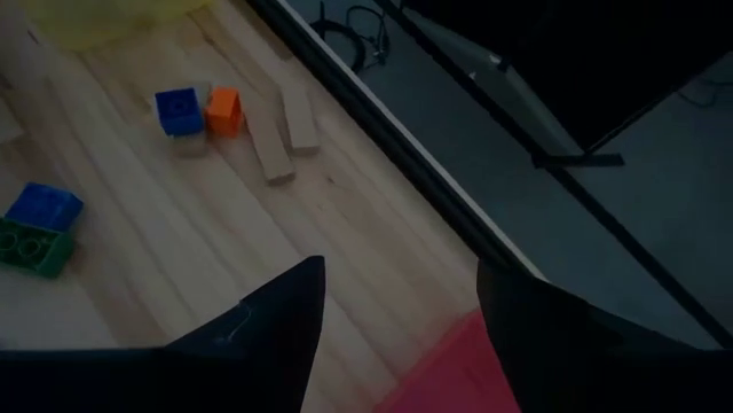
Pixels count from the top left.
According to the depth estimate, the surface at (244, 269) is 0.31 m from the camera.
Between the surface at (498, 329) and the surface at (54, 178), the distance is 0.37 m.
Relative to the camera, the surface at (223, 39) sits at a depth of 0.40 m.
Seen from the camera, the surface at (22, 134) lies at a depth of 0.32 m.
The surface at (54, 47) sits 0.36 m from the camera.
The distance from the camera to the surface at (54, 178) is 0.31 m.
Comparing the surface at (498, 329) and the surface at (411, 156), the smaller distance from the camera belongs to the surface at (498, 329).
